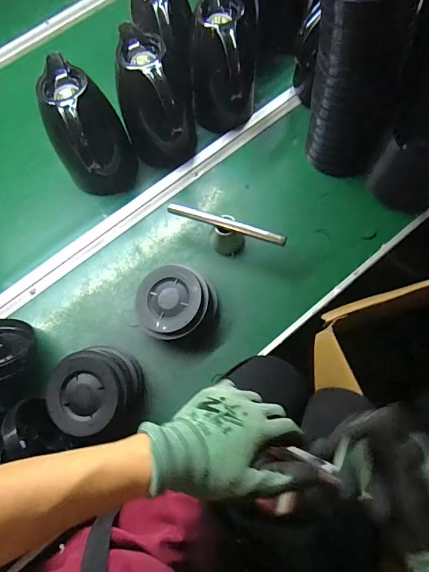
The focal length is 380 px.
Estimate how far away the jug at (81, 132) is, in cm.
65.7
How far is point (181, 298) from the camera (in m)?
0.584
